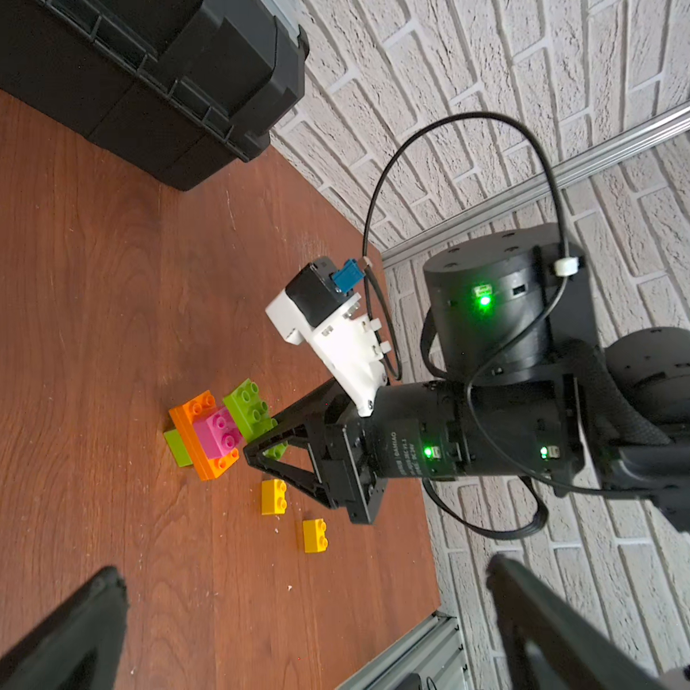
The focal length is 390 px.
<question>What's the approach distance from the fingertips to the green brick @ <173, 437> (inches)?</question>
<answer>8.1 in</answer>
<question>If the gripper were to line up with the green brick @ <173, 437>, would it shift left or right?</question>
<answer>left</answer>
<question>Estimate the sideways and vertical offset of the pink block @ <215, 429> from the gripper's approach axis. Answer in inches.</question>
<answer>left by 3.1 in, down by 4.2 in</answer>
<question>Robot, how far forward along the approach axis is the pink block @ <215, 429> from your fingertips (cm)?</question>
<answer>19.5 cm</answer>
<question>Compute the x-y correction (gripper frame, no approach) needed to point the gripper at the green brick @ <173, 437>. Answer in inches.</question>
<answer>left by 4.7 in, down by 4.8 in</answer>
